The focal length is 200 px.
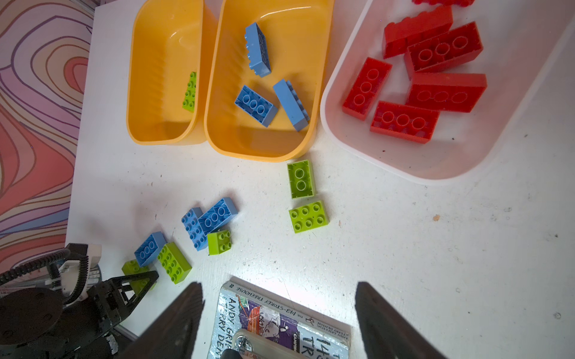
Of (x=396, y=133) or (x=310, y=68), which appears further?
(x=310, y=68)

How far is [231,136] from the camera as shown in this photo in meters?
0.330

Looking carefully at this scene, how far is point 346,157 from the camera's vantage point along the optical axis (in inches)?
10.99

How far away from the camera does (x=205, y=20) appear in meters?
0.312

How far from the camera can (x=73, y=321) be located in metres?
0.279

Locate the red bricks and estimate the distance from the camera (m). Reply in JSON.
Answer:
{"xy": [442, 93], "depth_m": 0.217}

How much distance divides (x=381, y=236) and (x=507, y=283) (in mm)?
122

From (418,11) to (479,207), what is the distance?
0.232 meters

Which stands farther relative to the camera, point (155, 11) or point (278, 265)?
point (155, 11)

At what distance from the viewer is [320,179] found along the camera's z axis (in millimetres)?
291

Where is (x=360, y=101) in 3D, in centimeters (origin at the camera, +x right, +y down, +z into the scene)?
(10.8, -9.2, 25.8)

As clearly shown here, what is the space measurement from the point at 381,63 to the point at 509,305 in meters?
0.281

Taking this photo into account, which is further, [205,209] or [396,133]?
[205,209]

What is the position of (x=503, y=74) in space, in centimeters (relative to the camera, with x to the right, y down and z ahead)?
(24.4, -10.4, 21.6)

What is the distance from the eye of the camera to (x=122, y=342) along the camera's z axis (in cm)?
42.1

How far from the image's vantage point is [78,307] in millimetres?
293

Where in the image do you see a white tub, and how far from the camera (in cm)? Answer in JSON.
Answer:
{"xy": [466, 149], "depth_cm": 22.3}

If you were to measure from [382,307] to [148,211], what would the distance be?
1.514ft

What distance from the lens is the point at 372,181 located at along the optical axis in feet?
0.870
